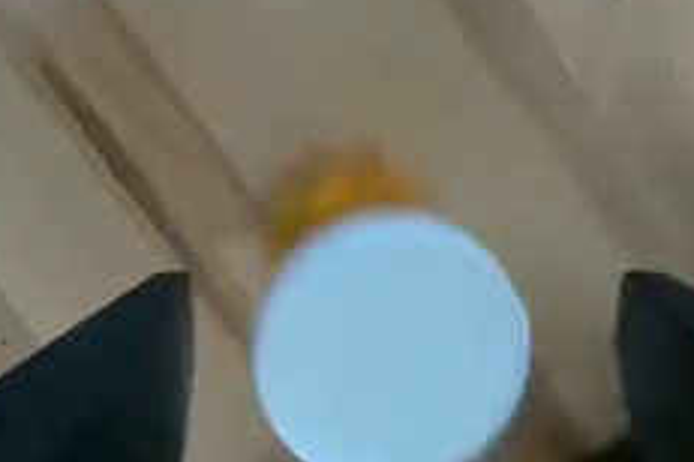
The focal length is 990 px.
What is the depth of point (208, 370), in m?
0.225
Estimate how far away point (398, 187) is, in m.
0.213
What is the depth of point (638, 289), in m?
0.102
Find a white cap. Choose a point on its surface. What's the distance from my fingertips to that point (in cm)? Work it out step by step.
Where the fingertips would meet: pixel (435, 340), depth ~ 10.9 cm
White cap: pixel (392, 346), depth ~ 15.5 cm
Forward = object depth - fingertip depth = 15.5 - 10.9 = 4.6 cm
Right of the fingertips ~ -0.2 cm
Down from the fingertips ~ 0.9 cm
Total distance = sqrt(forward**2 + right**2 + down**2) = sqrt(4.6**2 + (-0.2)**2 + 0.9**2) = 4.7 cm
